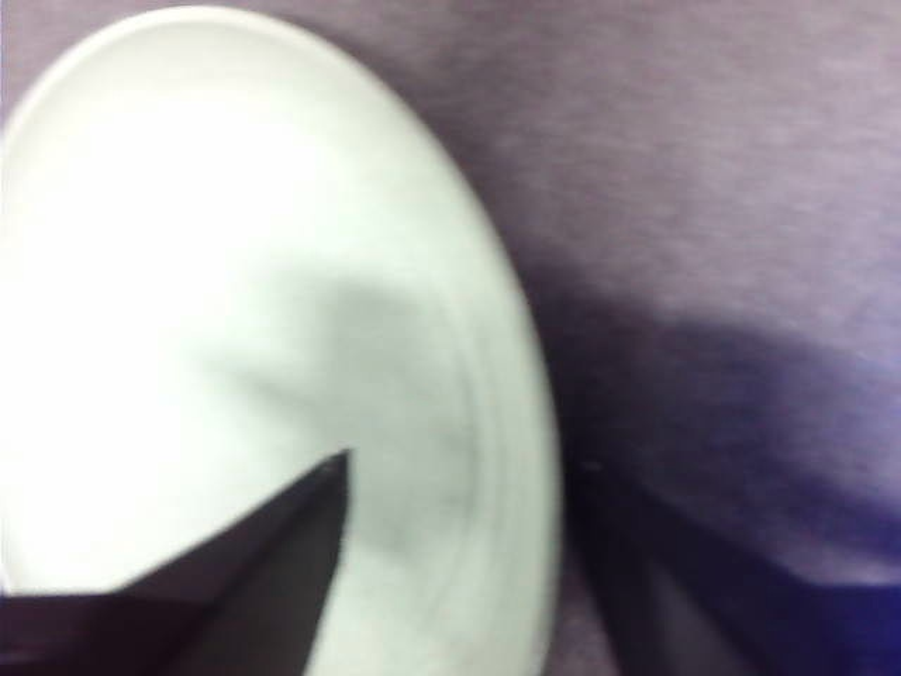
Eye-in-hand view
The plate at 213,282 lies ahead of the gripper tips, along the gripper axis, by 5.2 centimeters.
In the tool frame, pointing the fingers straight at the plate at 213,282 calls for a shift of 6.4 centimeters to the left and 2.7 centimeters up.
